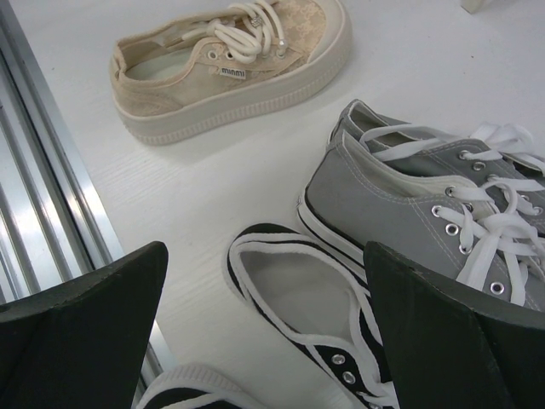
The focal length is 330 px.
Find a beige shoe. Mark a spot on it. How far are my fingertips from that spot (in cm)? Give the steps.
Where the fingertips would meet: pixel (264, 252), depth ≈ 14.9 cm
Beige shoe: pixel (205, 72), depth ≈ 28.6 cm
Forward = object depth − fingertip depth = 28.6 − 14.9 = 13.7 cm
Right of the fingertips ≈ -5.4 cm
Down from the fingertips ≈ -13.7 cm
Total distance = √(forward² + right² + down²) = √(13.7² + (-5.4)² + (-13.7)²) = 20.1 cm
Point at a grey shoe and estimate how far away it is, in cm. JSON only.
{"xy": [441, 221], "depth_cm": 23.7}
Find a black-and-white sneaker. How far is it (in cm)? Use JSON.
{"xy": [312, 298], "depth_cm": 29.5}
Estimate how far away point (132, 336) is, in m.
0.11
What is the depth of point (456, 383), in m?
0.08
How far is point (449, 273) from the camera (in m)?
0.23
